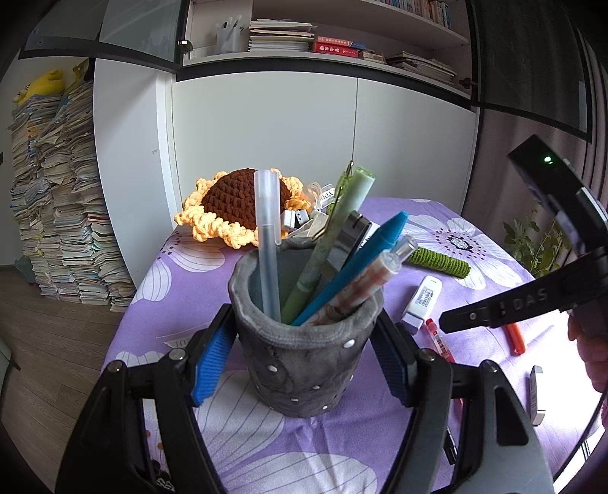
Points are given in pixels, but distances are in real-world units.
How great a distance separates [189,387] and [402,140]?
2.531ft

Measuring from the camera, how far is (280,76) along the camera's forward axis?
19.20 inches

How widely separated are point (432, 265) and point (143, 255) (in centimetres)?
76.4

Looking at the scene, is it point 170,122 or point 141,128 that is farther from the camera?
point 170,122

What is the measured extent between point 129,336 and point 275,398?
0.156m

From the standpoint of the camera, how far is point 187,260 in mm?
274

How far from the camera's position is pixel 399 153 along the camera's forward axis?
0.655 meters

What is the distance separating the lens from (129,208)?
53.0 cm

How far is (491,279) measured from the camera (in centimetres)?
25.5

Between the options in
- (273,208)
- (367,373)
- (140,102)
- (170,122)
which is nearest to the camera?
(273,208)

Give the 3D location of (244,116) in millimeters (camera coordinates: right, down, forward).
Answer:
(-161, -350, 530)

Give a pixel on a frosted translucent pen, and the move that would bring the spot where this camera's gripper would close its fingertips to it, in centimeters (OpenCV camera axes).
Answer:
(266, 243), offset (-1.8, -3.7, -2.1)

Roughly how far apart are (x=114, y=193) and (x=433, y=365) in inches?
30.09

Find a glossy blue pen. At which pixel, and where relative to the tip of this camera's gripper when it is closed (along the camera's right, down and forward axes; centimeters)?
[357, 266], offset (2.1, -2.7, -3.9)

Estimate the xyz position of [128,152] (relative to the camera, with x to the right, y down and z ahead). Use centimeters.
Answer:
(-47.3, -25.5, 45.0)

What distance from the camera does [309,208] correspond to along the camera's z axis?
29.3 cm

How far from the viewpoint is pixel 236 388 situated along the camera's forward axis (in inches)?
5.50

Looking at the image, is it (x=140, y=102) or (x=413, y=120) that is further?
(x=413, y=120)

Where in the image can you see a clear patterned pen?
(369, 283)

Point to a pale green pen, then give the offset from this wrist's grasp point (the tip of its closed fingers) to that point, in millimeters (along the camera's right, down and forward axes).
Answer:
[331, 236], offset (12, -40, -26)

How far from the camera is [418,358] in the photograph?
73 mm
